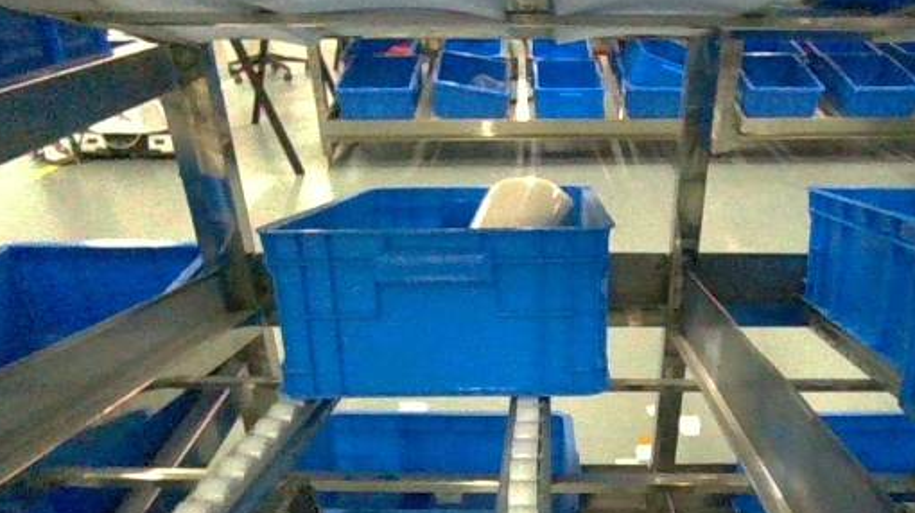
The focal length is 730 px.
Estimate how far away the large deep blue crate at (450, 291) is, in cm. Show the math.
Real span ~ 29.9 cm
Opposite edges: (278, 294), (608, 289)
Span in the image = sqrt((608 - 278)**2 + (294 - 289)**2) = 330 px
Distance from the camera = focal length * real span / span in the image = 730 * 29.9 / 330 = 66.1 cm
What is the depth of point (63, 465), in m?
0.664
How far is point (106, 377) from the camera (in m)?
0.764
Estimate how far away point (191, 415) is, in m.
1.032
